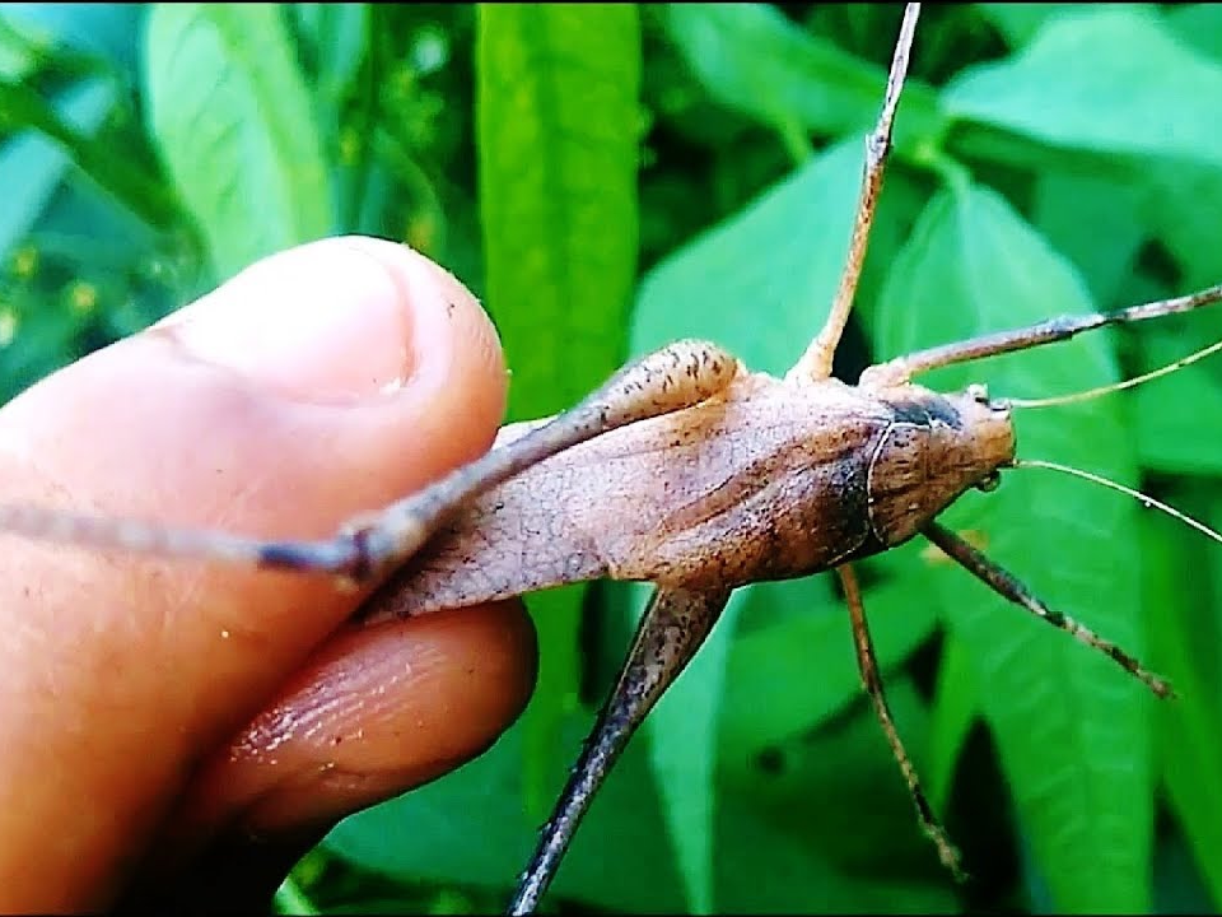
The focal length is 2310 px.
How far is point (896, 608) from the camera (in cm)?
31.8
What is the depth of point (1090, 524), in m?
0.281
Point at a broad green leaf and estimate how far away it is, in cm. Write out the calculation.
Position in the image: (1048, 547)
Opposite edges: (965, 185), (1106, 909)
Size in the image = √((1106 - 965)² + (909 - 185)²) = 738 px
Physical size ≈ 9.0 cm
Distance from the camera = focal length × physical size / size in the image = 2310 × 9.0 / 738 = 28.2 cm
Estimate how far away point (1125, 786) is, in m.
0.278
